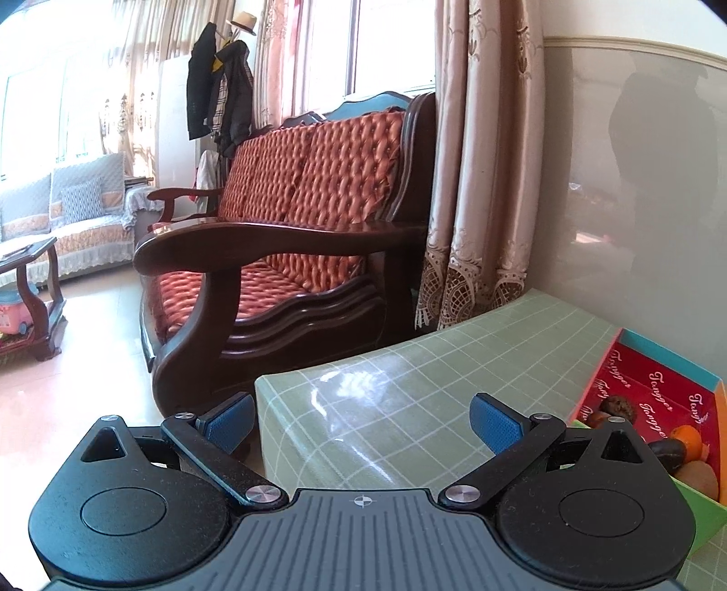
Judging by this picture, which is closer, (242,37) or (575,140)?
(575,140)

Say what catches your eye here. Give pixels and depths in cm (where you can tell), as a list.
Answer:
- dark wooden sofa (282, 255)
- curtain (477, 182): 56.0 cm
- box (654, 378)

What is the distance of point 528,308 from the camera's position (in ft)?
1.676

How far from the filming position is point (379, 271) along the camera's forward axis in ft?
2.461

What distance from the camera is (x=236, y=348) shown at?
1.943ft

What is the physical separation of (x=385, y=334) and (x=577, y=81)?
717 mm

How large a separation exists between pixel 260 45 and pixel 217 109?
477 millimetres

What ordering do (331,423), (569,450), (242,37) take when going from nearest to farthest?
(569,450)
(331,423)
(242,37)

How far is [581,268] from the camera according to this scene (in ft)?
1.831

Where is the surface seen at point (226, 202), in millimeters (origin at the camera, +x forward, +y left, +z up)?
(1769, 784, 635)

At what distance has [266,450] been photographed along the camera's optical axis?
30.4cm

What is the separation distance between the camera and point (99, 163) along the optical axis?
6.793 ft

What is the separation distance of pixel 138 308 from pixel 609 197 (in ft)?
6.189

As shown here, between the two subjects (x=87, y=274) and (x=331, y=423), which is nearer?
(x=331, y=423)

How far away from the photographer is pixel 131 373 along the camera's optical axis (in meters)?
1.019

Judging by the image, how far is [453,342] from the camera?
1.290 feet

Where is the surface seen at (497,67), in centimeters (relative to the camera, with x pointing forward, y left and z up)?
(47.0, -24.9, 45.5)

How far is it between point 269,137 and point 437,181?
1065mm
